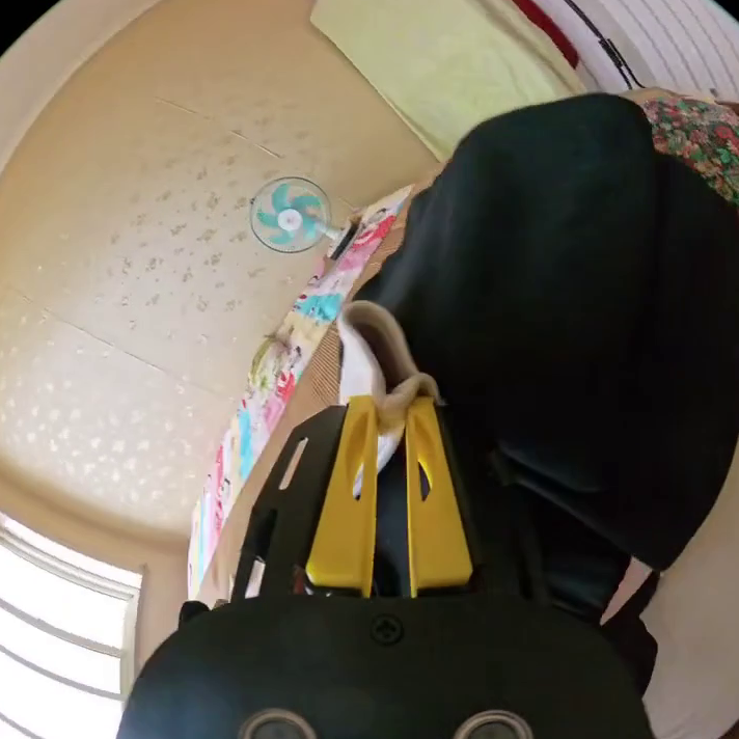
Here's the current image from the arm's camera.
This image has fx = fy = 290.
How far is point (x=386, y=160) from point (x=271, y=366)?
(A) 1.3 m (B) 2.0 m
Answer: (A)
how far away is point (x=165, y=553) from point (x=184, y=477)
(A) 1.3 m (B) 0.7 m
Answer: (B)
Which has more distance from the camera: point (x=386, y=160) or point (x=271, y=366)?
(A) point (x=271, y=366) (B) point (x=386, y=160)
Answer: (B)
depth from camera for point (x=153, y=473)
(A) 1.4 m (B) 0.7 m (C) 0.3 m
Answer: (A)
How far off is point (x=210, y=261) from whoever took this picture?
(A) 6.1 m (B) 2.9 m (C) 1.3 m
Answer: (C)
What depth would a depth sensor at the camera report for point (x=172, y=289)?
(A) 1.3 m (B) 1.9 m
Answer: (A)
Please tell me the depth of point (x=184, y=477) as seen from the camera.
(A) 2.3 m (B) 1.0 m (C) 0.7 m (D) 1.5 m
Answer: (D)
how about point (x=165, y=553), is it farther than 0.7 m from the camera
(A) No (B) Yes
Answer: (B)
